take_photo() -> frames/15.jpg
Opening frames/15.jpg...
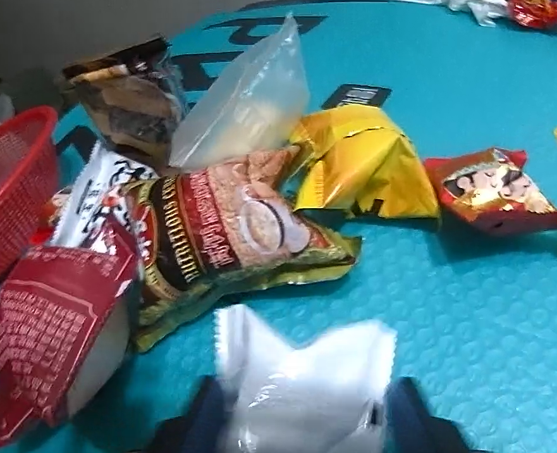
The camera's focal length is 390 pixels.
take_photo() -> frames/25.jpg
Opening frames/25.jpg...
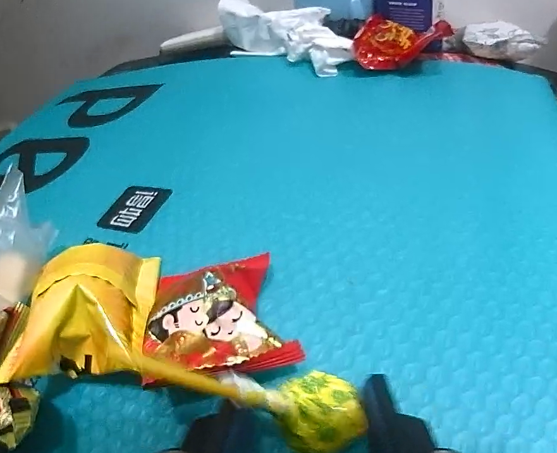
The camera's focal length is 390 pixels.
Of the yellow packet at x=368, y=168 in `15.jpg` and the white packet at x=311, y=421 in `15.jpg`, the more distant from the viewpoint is the yellow packet.
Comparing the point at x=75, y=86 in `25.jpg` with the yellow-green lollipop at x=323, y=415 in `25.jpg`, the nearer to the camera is the yellow-green lollipop at x=323, y=415 in `25.jpg`.
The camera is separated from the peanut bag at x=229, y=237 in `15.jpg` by 0.13 m.
